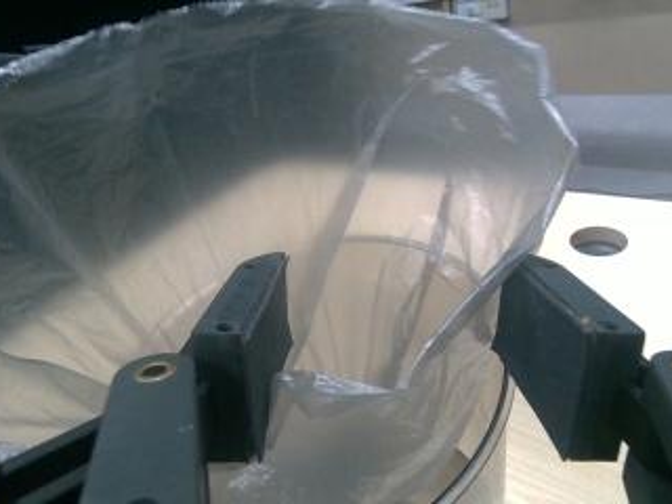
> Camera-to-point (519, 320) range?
0.09m
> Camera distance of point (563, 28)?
1.44m
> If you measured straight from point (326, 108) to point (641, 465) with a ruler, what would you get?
0.16m
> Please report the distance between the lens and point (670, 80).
1.34m
